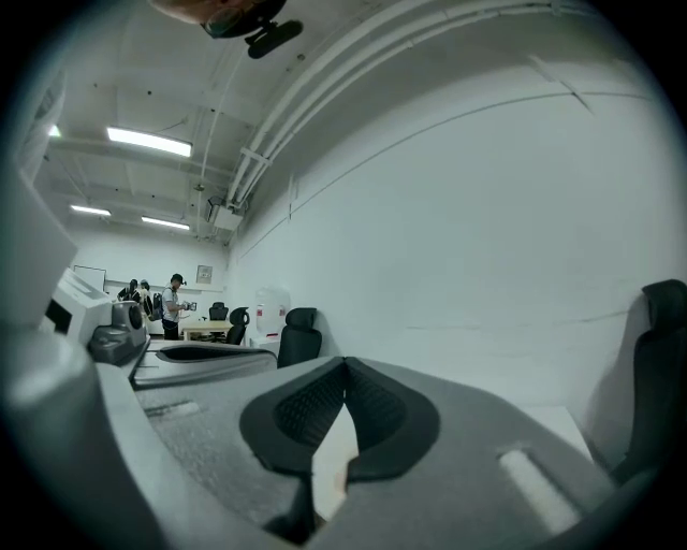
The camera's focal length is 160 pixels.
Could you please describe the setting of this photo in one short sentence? It is an indoor room with pale walls, ceiling lights and office chairs.
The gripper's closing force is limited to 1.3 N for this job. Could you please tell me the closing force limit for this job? 1.3 N
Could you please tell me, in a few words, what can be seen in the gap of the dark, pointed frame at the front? A pale, pointed shape
Which sits closer to the camera, the surface at <268, 193> or the white wall located at <484, 214>, in this frame? The white wall located at <484, 214>.
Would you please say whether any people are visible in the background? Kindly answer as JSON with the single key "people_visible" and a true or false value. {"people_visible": true}
